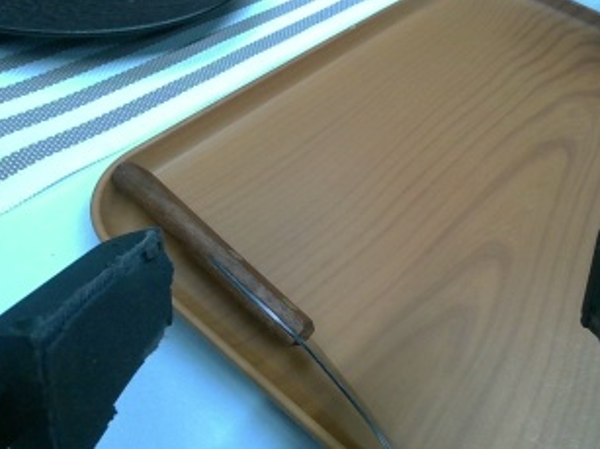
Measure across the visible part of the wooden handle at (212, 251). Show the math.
True span ≈ 1.2 cm
Opposite edges: (200, 265), (223, 240)
Span in the image = sqrt((223 - 200)^2 + (265 - 240)^2) = 34 px
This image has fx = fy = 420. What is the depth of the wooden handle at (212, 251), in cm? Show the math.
Depth = focal length * true span / span in the image = 420 * 1.2 / 34 = 14.8 cm
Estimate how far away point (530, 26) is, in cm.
32.2
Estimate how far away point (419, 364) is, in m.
0.147
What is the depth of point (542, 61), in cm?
29.1
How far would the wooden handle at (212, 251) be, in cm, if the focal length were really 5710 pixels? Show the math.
Depth = focal length * true span / span in the image = 5710 * 1.2 / 34 = 201.5 cm
